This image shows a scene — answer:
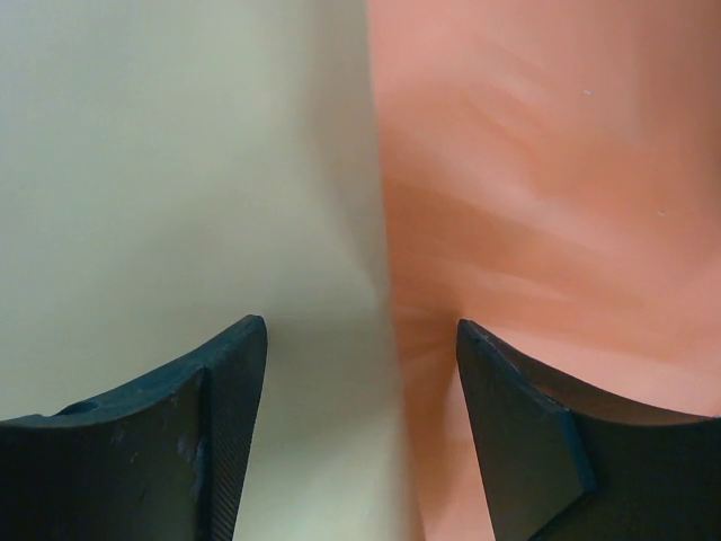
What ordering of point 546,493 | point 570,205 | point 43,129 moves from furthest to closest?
point 570,205
point 43,129
point 546,493

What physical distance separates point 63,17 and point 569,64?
180 millimetres

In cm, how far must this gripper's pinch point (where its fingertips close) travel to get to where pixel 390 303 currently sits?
1.7

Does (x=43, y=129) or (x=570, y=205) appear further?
(x=570, y=205)

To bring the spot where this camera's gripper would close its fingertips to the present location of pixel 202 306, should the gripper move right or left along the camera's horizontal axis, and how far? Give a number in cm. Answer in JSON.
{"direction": "left", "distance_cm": 5.5}

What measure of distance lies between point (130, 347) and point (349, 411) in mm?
80

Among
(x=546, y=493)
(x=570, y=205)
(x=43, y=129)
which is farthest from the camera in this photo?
(x=570, y=205)

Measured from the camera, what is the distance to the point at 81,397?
0.149 m

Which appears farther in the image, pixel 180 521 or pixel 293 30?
pixel 293 30

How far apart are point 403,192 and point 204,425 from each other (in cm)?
10.3

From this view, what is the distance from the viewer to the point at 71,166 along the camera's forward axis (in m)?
0.147

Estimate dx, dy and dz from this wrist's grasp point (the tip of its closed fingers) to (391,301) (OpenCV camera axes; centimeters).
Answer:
(1.1, -0.8, 1.1)

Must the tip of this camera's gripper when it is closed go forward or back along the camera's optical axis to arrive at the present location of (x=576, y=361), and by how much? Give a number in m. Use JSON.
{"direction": "forward", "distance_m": 0.020}

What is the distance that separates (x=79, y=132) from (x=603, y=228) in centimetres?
19.3

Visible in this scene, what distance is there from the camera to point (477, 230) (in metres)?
0.163

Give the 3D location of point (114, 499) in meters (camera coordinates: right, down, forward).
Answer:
(-0.034, 0.032, 0.062)

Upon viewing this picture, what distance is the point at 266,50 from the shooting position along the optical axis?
0.153 meters

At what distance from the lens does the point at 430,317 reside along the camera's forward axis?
0.161 metres

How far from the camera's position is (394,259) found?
6.28 inches

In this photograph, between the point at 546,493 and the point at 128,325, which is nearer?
the point at 546,493

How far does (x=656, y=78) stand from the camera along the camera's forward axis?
0.171 metres

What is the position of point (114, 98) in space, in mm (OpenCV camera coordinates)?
(-82, -58, 148)

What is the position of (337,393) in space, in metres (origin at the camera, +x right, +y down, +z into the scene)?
(-0.007, 0.044, 0.159)

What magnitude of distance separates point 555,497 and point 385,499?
104 millimetres

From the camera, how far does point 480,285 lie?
0.536ft

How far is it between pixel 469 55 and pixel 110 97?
12.7 cm

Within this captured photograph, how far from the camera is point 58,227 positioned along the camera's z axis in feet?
0.483
